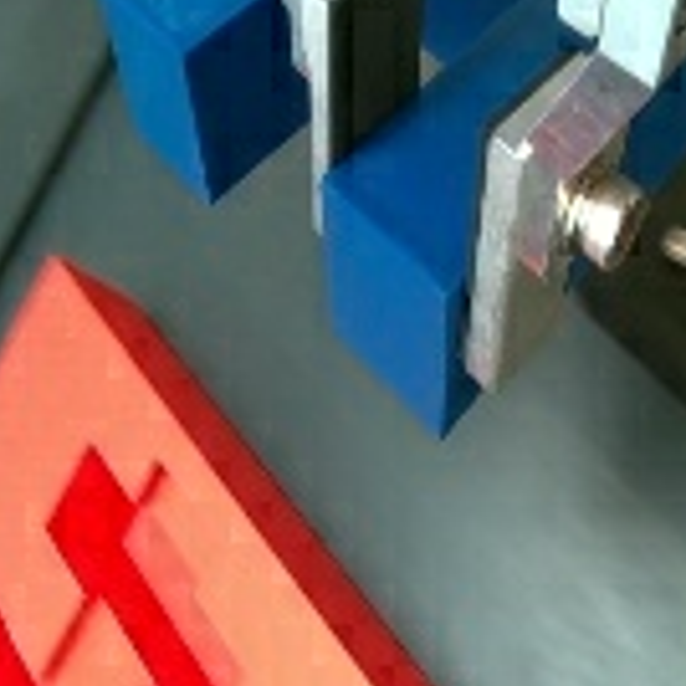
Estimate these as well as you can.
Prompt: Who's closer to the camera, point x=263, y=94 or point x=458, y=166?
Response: Point x=458, y=166

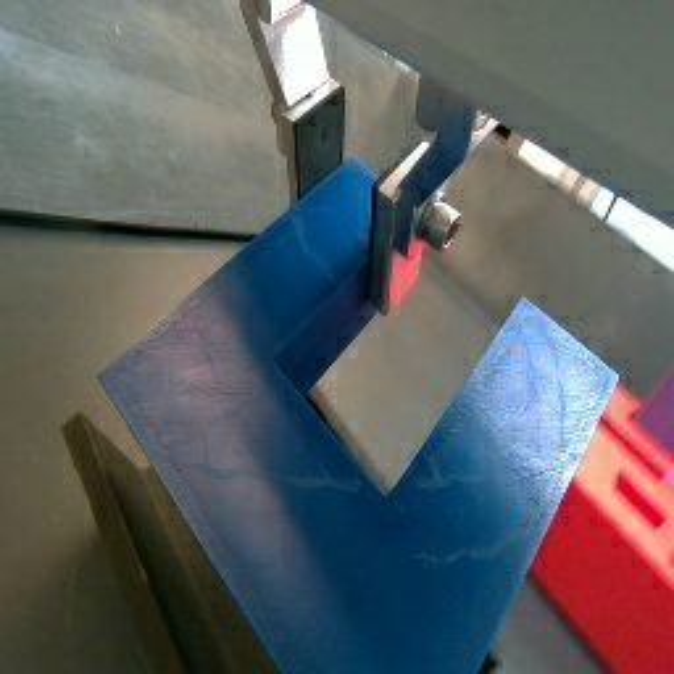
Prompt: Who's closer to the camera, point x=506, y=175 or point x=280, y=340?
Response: Point x=280, y=340

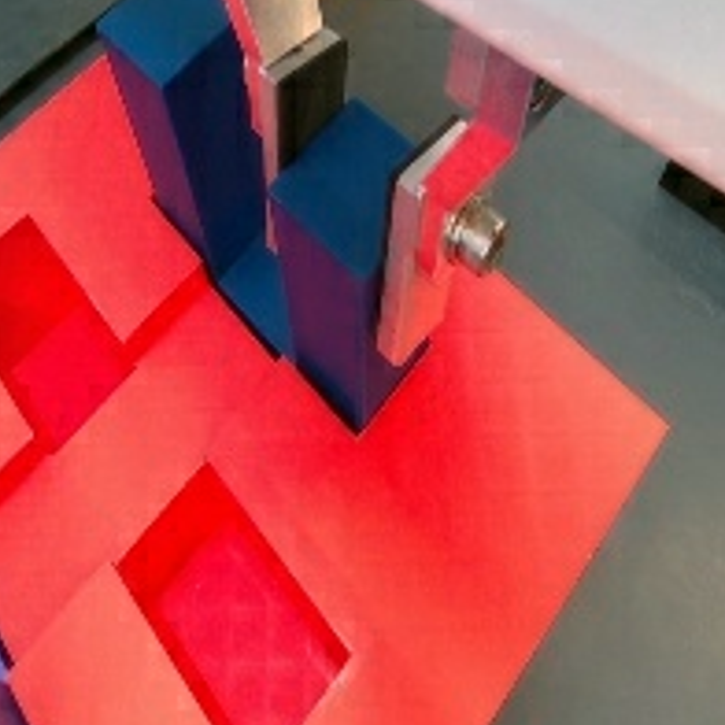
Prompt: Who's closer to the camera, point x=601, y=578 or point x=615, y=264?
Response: Point x=601, y=578

